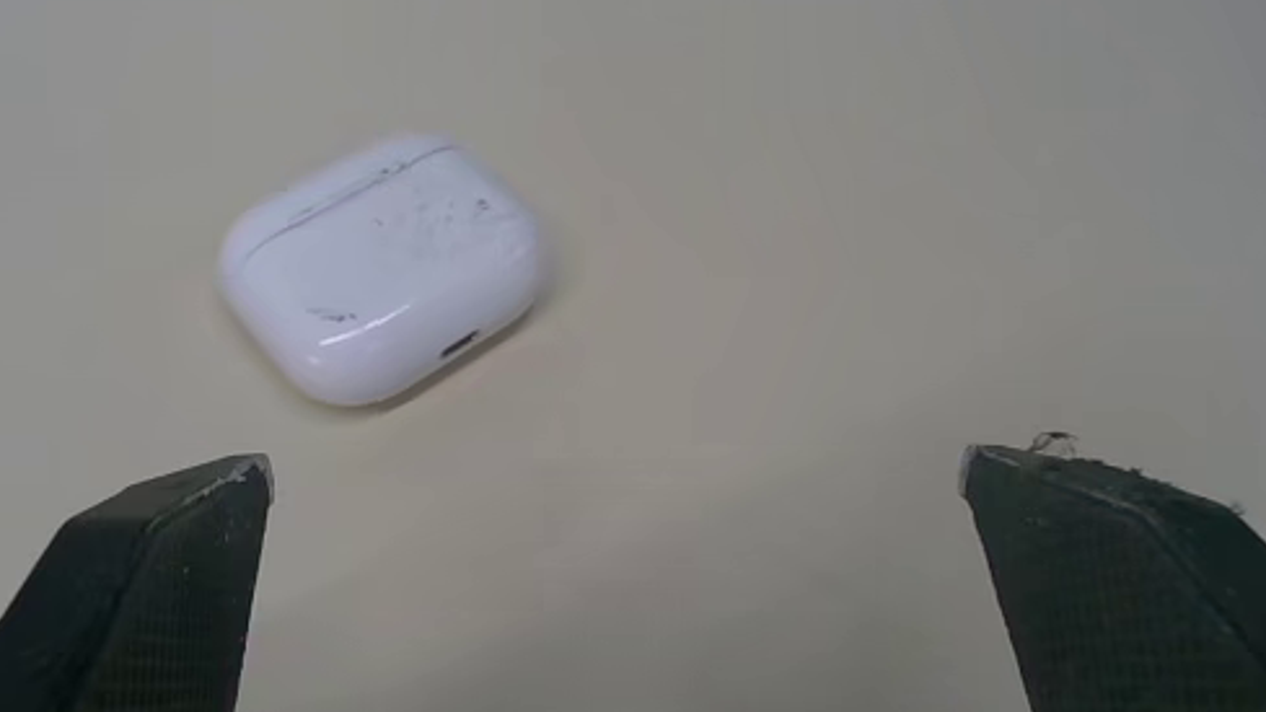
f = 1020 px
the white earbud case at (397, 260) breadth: 49 millimetres
